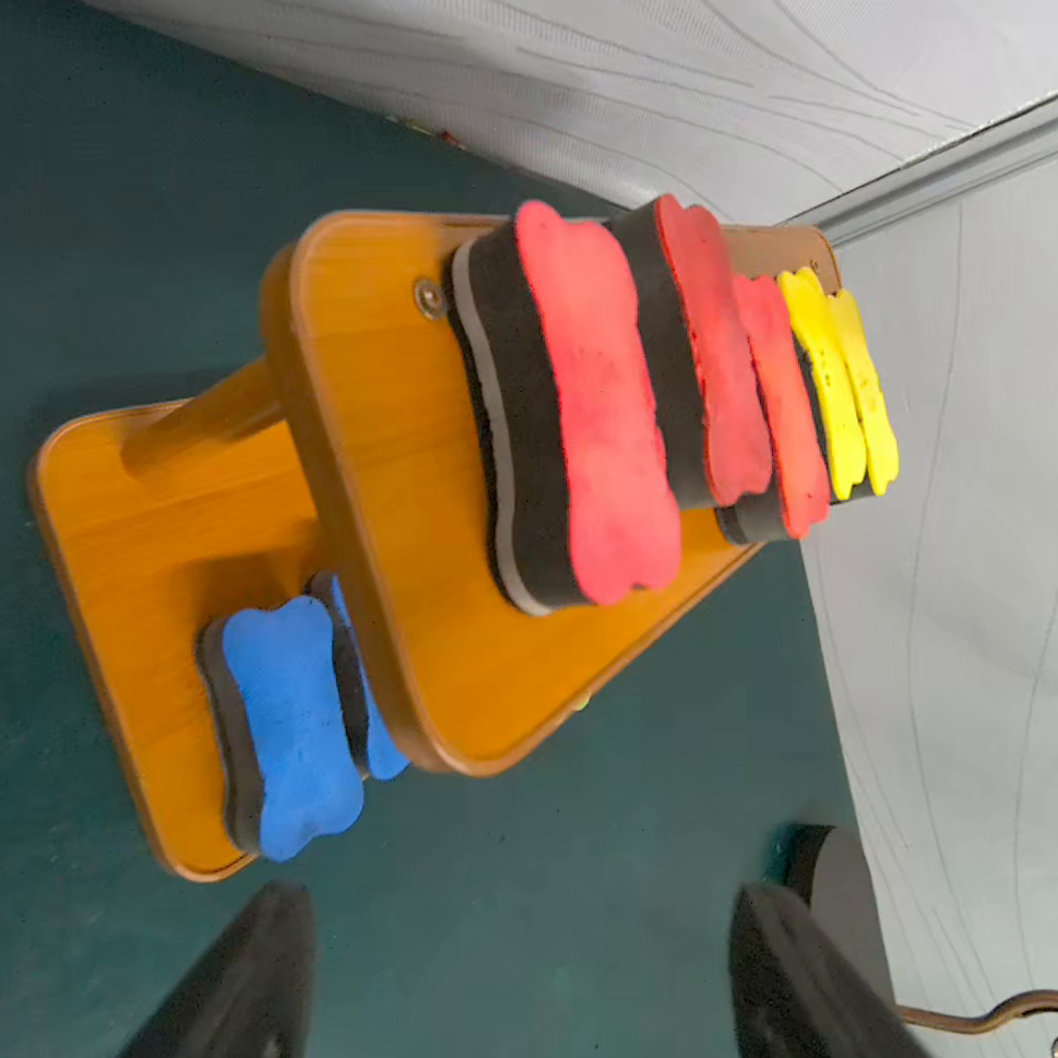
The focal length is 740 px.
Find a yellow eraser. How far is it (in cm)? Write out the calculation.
Position in the image: (801, 292)
Endpoints: (798, 271), (855, 484)
Apparent size = √((855 - 798)² + (484 - 271)²) = 220 px
Actual size ≈ 6.6 cm
Distance = focal length × actual size / apparent size = 740 × 6.6 / 220 = 22.2 cm
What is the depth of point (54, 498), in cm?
20.7
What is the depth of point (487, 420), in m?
0.138
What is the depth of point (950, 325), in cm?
58.5
